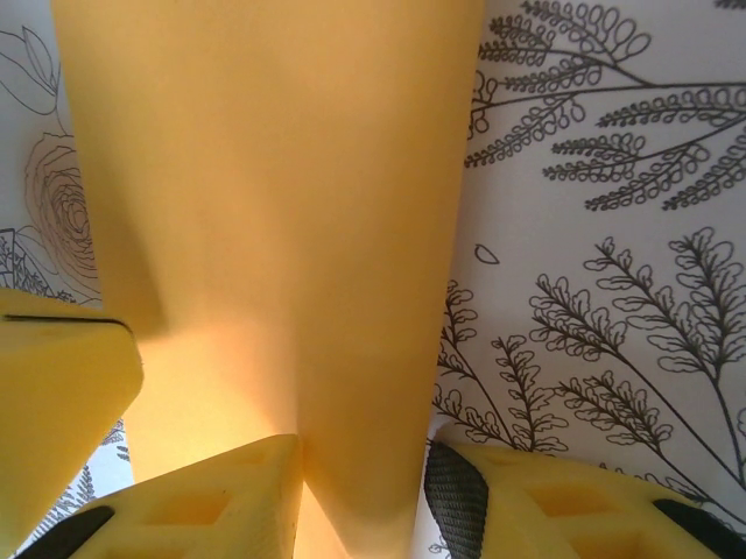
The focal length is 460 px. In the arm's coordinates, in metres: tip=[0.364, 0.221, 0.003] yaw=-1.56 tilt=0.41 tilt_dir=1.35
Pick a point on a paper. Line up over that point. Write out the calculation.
Paper: pixel (267, 175)
Where the gripper would land: (382, 452)
Offset right in the picture ≈ -0.020 m
Offset up in the picture ≈ 0.055 m
Picture right, in the arm's axes = (cos(yaw), sin(yaw)) = (cos(-1.56), sin(-1.56)) = (0.011, -1.000)
Picture up, in the arm's axes = (-sin(yaw), cos(yaw)) = (1.000, 0.011)
Move = offset right * picture right + offset up * picture up = -0.020 * (0.011, -1.000) + 0.055 * (1.000, 0.011) = (0.055, 0.021) m
Target = tip + move = (0.364, 0.221) + (0.055, 0.021) = (0.419, 0.242) m
Distance to move = sqrt(0.055^2 + 0.021^2) = 0.059 m
Lined up before the move (within 0.02 m)? 0.059 >= 0.02, so no
